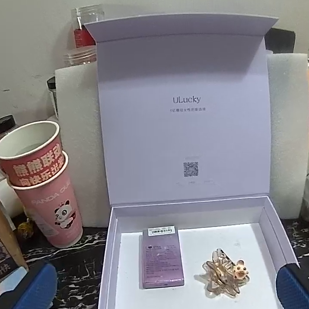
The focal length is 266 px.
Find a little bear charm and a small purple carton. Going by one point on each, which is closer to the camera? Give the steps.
Little bear charm: at (223, 273), depth ≈ 30.6 cm
Small purple carton: at (162, 259), depth ≈ 34.0 cm
Comparison: 30.6 < 34.0
Closer to the camera: little bear charm
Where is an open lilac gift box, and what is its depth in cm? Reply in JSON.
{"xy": [278, 231], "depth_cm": 32.7}
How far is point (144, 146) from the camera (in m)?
0.34
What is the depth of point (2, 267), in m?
0.31
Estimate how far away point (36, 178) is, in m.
0.29
